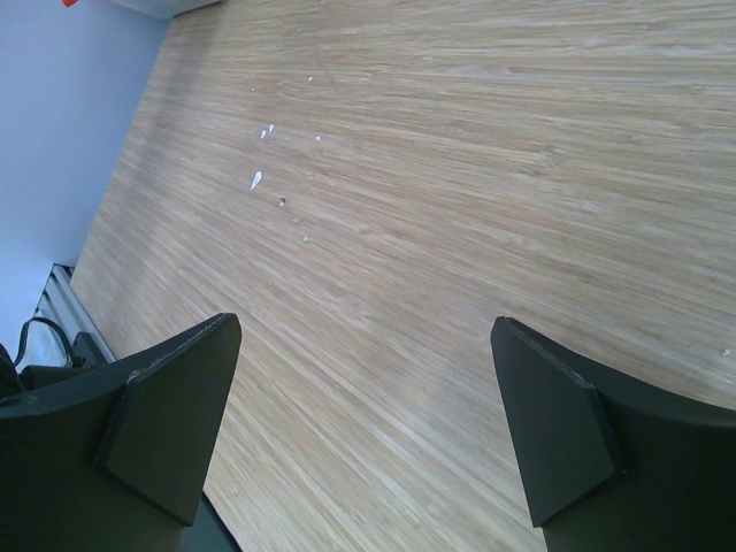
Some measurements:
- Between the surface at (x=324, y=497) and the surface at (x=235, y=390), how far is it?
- 11.1 centimeters
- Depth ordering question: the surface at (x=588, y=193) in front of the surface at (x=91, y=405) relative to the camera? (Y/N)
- N
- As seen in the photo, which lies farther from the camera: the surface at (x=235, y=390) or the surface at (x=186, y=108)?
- The surface at (x=186, y=108)
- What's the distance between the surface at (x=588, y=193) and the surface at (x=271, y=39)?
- 33.1 centimeters
